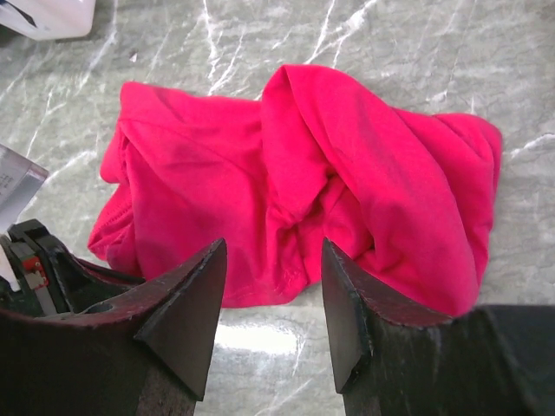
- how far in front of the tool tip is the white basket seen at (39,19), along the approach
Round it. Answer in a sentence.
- Only counting the approach direction, the white basket is forward of the fingertip plane by 11 inches.
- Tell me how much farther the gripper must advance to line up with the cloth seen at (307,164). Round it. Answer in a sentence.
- For the fingertips to be even with the cloth, the arm must advance 4 inches.
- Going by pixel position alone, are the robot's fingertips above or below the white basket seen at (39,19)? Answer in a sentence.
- The robot's fingertips appear below the white basket seen at (39,19) in the photo.
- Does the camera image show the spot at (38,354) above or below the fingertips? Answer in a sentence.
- The spot at (38,354) appears below the fingertips in the camera image.
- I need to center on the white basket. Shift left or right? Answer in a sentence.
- To bring the tool in line with the white basket, nudge it left.
